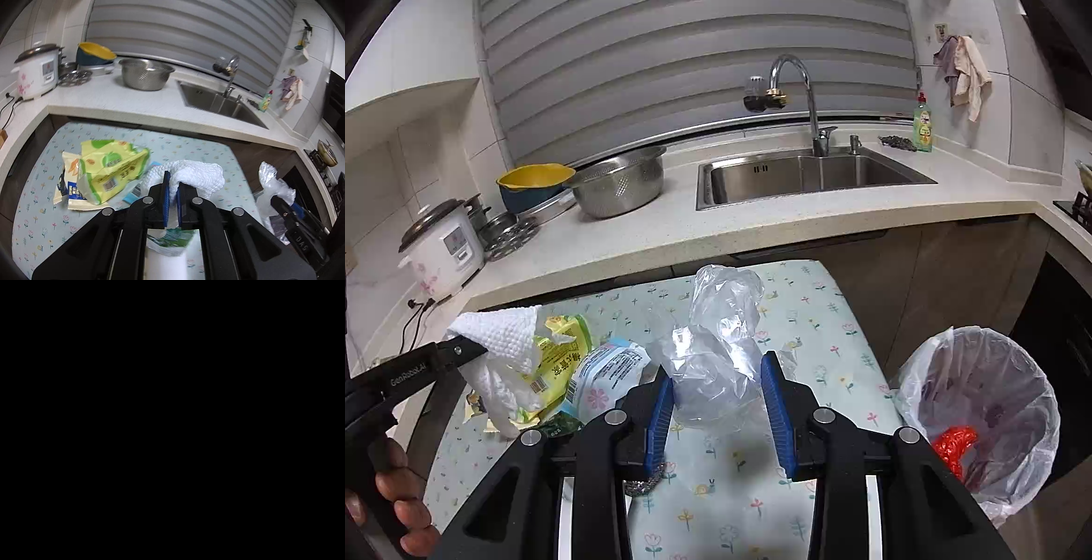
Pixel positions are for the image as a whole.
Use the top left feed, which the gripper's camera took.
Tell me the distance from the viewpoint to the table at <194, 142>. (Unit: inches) Around 19.1 in.
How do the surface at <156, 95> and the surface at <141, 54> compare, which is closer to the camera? The surface at <156, 95>.
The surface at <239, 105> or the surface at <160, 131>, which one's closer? The surface at <160, 131>.
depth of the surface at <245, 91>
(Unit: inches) Around 41.3 in.
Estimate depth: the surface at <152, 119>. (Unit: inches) Around 17.0 in.
